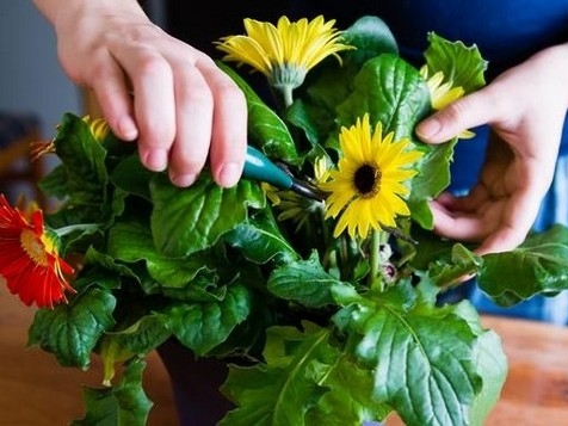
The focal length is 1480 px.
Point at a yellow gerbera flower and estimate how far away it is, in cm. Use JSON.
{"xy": [284, 48], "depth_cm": 108.4}
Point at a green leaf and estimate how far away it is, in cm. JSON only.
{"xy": [544, 269], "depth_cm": 108.8}
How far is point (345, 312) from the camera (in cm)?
101.2
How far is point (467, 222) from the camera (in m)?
1.205
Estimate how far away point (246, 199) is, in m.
1.016
